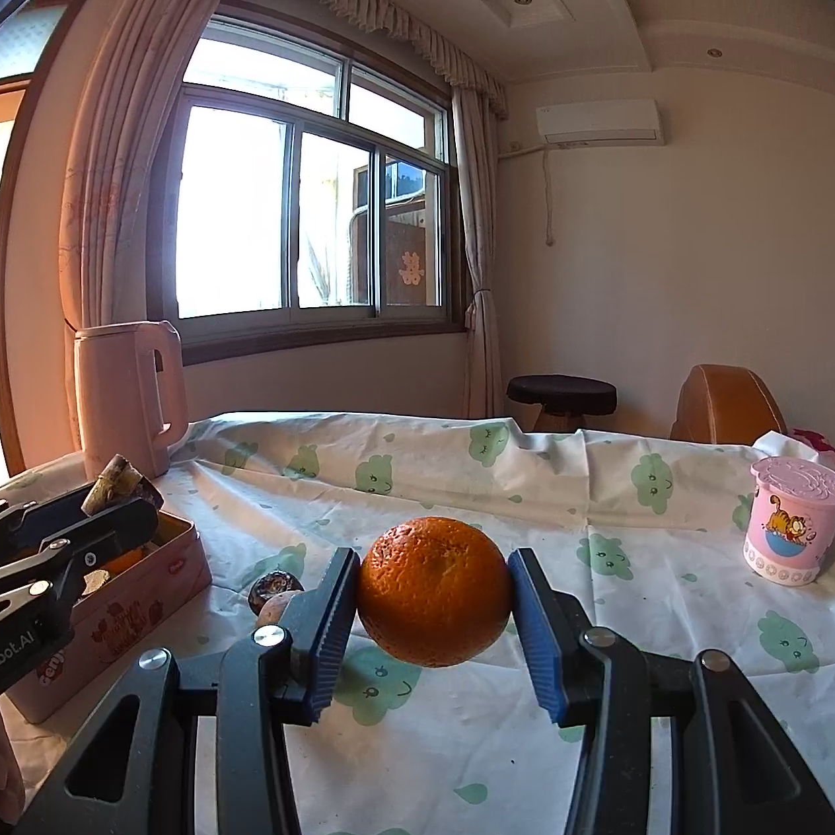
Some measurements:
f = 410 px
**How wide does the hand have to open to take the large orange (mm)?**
42 mm

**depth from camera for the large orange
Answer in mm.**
98 mm

